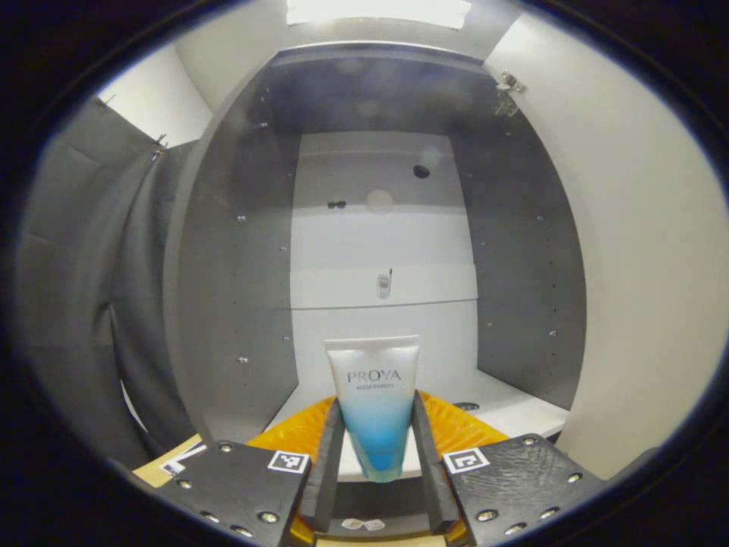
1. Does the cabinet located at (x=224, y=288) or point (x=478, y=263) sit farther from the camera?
point (x=478, y=263)
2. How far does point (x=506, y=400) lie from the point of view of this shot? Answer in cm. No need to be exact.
10 centimetres
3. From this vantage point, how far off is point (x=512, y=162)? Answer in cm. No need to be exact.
11 centimetres
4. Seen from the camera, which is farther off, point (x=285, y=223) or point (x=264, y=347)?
point (x=285, y=223)
